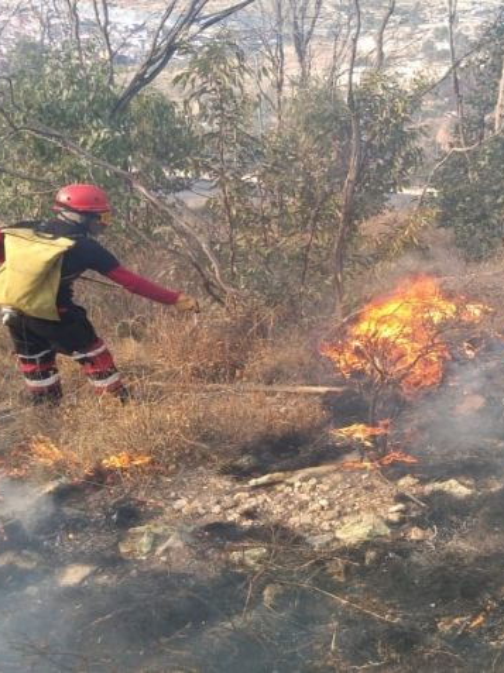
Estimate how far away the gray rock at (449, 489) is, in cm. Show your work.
Edges: (427, 485), (475, 492)
Real size: about 31.9 cm
Apparent size = sqrt((475 - 427)^2 + (492 - 485)^2) = 49 px
Focal length: about 640 px
Distance = focal length * real size / apparent size = 640 * 31.9 / 49 = 416.7 cm
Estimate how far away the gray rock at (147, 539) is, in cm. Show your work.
Edges: (118, 547), (184, 534)
Real size: about 39.6 cm
Apparent size = sqrt((184 - 118)^2 + (547 - 534)^2) = 67 px
Distance = focal length * real size / apparent size = 640 * 39.6 / 67 = 378.3 cm
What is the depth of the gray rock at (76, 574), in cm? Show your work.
Edges: (56, 580), (96, 567)
Real size: about 22.8 cm
Apparent size = sqrt((96 - 56)^2 + (580 - 567)^2) = 42 px
Distance = focal length * real size / apparent size = 640 * 22.8 / 42 = 347.4 cm
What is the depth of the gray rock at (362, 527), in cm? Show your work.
Edges: (334, 536), (387, 523)
Real size: about 32.5 cm
Apparent size = sqrt((387 - 334)^2 + (536 - 523)^2) = 55 px
Distance = focal length * real size / apparent size = 640 * 32.5 / 55 = 378.2 cm
